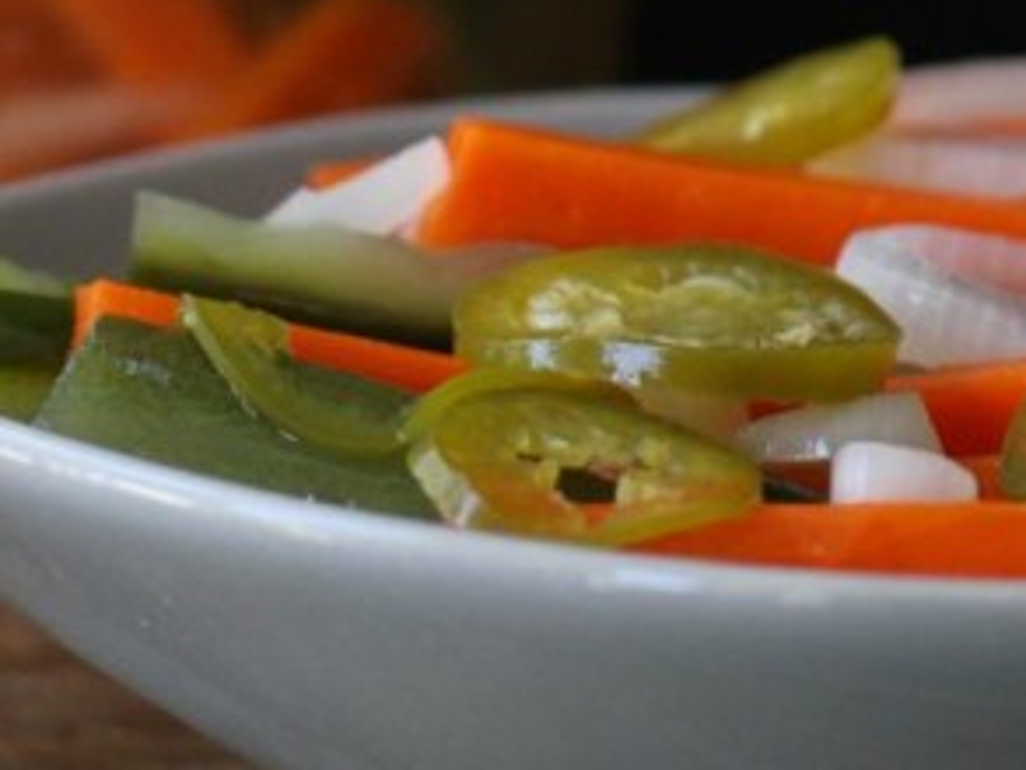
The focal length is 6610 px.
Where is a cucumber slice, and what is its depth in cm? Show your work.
Position in the image: (215, 425)
Endpoints: (61, 376), (428, 505)
Apparent size = sqrt((428 - 61)**2 + (505 - 376)**2) = 389 px
Real size ~ 3.1 cm
Distance = focal length * real size / apparent size = 6610 * 3.1 / 389 = 52.7 cm
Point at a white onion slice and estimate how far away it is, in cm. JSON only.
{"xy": [1003, 159], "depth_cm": 59.8}
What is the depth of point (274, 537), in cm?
49.8
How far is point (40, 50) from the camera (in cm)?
66.9
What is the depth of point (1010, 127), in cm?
61.7
